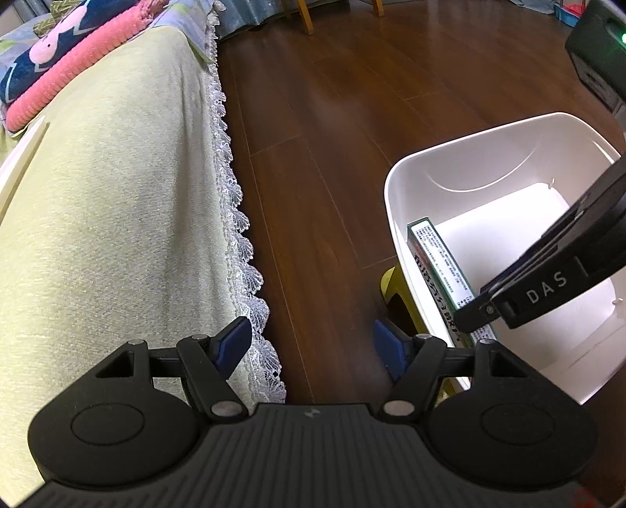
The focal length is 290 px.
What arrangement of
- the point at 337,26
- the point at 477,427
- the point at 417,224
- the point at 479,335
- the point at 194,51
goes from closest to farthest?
the point at 477,427 → the point at 479,335 → the point at 417,224 → the point at 194,51 → the point at 337,26

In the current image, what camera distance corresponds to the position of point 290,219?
582mm

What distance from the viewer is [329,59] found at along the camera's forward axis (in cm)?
85.7

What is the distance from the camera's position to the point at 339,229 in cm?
54.3

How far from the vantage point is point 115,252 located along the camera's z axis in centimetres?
15.3

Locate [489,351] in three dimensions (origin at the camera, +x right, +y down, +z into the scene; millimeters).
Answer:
(56, 31, 80)

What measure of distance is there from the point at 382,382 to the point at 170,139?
42.7cm

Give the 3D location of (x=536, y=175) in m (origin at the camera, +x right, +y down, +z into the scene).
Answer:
(0.278, -0.102, 0.284)

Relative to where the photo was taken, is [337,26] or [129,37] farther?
[337,26]

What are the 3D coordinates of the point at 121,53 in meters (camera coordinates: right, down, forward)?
(-0.331, -0.344, 0.321)

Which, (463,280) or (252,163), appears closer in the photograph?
(463,280)

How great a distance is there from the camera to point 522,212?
291 millimetres

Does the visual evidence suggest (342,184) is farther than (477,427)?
Yes

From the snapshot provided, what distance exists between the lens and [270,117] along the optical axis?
2.493 ft

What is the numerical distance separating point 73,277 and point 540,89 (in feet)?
3.566

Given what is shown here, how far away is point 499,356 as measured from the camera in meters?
0.077

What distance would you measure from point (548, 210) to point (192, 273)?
414 millimetres

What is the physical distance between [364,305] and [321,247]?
13.6 cm

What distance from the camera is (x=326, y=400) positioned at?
1.362 feet

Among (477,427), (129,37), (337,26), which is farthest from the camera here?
(337,26)

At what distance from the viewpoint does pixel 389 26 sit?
3.008ft

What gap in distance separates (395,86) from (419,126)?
0.626 feet
